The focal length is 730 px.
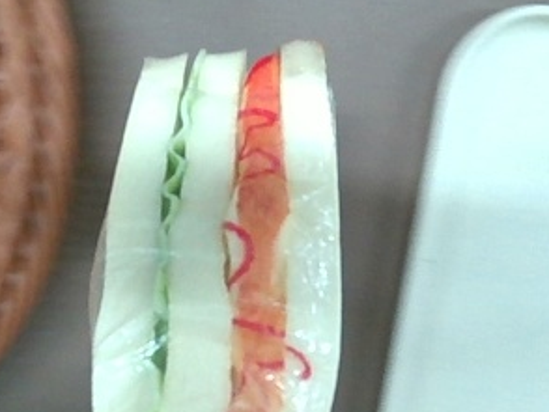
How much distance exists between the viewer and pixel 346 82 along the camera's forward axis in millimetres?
287

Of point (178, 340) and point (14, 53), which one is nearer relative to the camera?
point (178, 340)

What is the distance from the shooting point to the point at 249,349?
0.417ft

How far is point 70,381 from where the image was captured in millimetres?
311

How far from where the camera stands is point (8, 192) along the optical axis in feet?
0.862

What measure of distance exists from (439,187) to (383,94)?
0.142 feet

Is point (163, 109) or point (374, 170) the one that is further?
point (374, 170)

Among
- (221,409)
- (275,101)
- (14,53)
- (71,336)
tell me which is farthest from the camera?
(71,336)

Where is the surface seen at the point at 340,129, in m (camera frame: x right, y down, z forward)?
(0.026, -0.030, 0.291)

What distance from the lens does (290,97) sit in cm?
14.6

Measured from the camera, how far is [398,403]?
31.4cm

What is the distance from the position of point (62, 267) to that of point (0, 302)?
0.051m

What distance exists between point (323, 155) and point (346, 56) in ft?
0.508

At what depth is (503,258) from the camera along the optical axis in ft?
0.989

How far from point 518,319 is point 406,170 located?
3.22 inches

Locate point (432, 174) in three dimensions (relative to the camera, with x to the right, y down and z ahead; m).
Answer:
(0.063, -0.012, 0.293)

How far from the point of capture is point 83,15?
28.0cm
